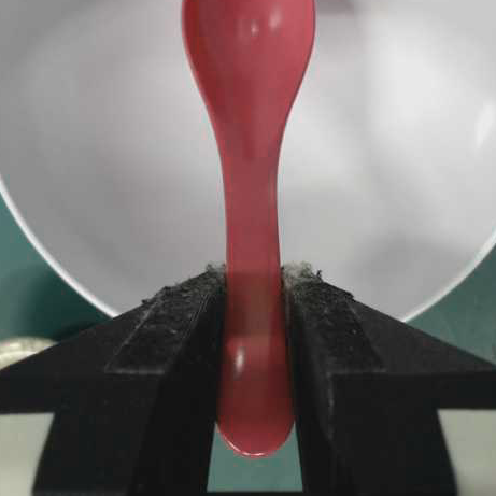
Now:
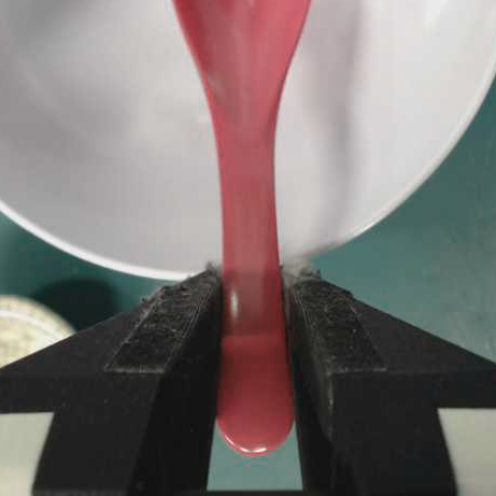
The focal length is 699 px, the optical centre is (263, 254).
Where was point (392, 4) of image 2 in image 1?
[420, 119]
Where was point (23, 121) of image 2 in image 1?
[75, 191]
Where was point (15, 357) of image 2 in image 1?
hidden
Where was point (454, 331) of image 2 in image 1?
hidden
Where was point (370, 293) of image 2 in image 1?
hidden
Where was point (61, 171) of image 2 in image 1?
[107, 241]
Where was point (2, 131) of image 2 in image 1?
[57, 202]
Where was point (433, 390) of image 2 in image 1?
on the gripper
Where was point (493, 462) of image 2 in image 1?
on the gripper
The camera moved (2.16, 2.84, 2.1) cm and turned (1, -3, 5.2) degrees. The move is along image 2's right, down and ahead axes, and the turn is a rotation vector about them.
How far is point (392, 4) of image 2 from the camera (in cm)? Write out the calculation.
Match in image 1: (420, 119)
Lens distortion: small
With the camera's turn undone = (420, 119) rotated by (-1, 3, -5.2) degrees = (446, 115)
Shift in y = 115 - 4 = 111 px
Pixels from centre = 115 - 254 = -139 px
Depth = (focal length * move down - pixels from centre * move ahead) / shift = (699 * 2.84 - (-139) * 2.1) / 111 = (1985.16 - (-291.9)) / 111 = 2277.06 / 111 = 20.5 cm
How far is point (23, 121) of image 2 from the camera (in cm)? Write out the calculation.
Match in image 1: (75, 191)
Lens distortion: small
With the camera's turn undone = (75, 191) rotated by (-1, 3, -5.2) degrees = (110, 219)
Shift in y = 219 - 121 = 98 px
Pixels from centre = 219 - 254 = -35 px
Depth = (focal length * move down - pixels from centre * move ahead) / shift = (699 * 2.84 - (-35) * 2.1) / 98 = (1985.16 - (-73.5)) / 98 = 2058.66 / 98 = 21.0 cm
